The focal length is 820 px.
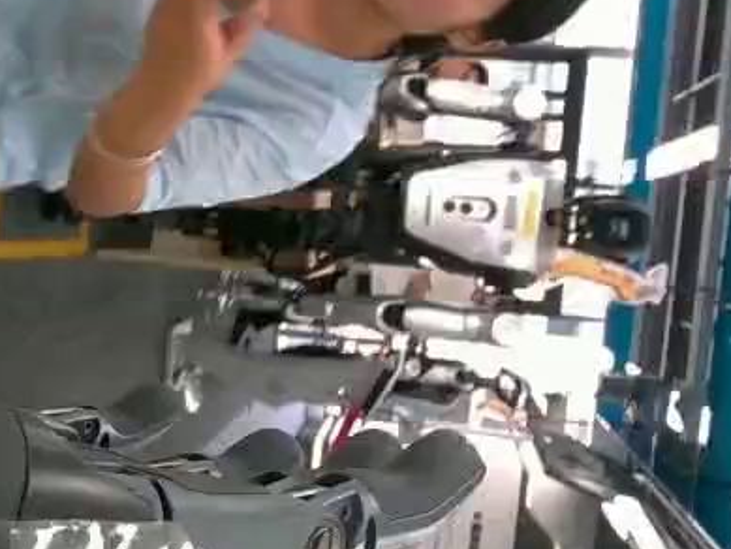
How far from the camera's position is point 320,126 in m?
0.920

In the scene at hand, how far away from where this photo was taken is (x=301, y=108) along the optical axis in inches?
35.81

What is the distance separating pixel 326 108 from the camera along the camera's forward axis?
0.914 meters

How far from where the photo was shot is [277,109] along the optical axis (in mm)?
908
